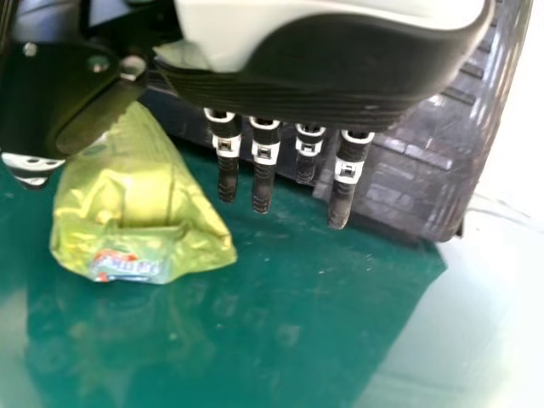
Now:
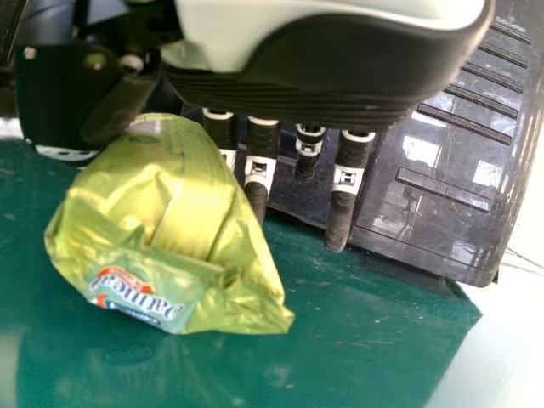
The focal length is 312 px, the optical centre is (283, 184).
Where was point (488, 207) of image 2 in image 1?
[448, 166]
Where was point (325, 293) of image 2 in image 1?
[280, 245]
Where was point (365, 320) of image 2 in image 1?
[311, 270]
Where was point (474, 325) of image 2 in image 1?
[427, 279]
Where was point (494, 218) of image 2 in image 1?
[454, 176]
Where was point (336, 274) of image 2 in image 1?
[297, 226]
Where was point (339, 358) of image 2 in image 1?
[273, 304]
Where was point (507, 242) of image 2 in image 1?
[469, 199]
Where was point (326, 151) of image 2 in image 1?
hidden
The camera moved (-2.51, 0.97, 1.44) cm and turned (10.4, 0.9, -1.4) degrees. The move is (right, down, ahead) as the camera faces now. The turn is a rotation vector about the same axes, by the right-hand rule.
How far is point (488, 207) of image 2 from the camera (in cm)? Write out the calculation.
Match in image 1: (448, 166)
Lens distortion: too large to triangulate
Depth by eye ~ 16.7 cm
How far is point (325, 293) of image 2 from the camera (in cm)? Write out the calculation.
Match in image 1: (280, 245)
Lens distortion: too large to triangulate
Depth by eye ~ 14.0 cm
